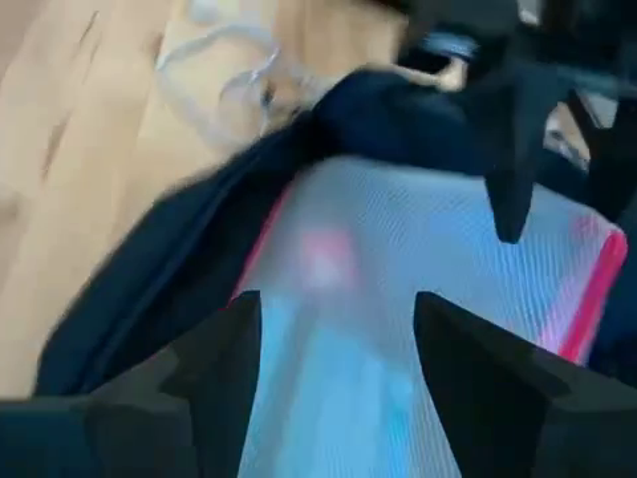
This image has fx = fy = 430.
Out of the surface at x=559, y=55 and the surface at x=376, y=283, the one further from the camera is the surface at x=376, y=283.
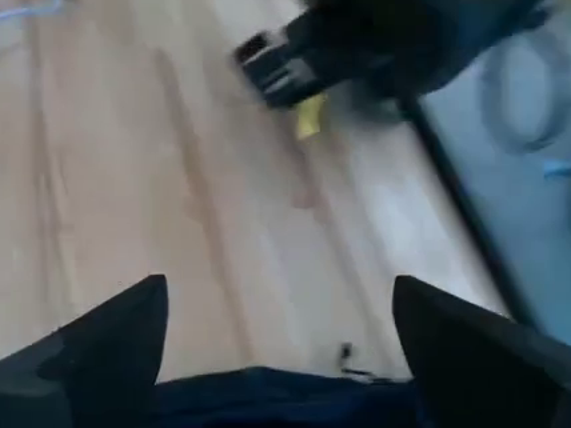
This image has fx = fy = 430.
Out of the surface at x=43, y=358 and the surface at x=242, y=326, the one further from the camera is the surface at x=242, y=326.
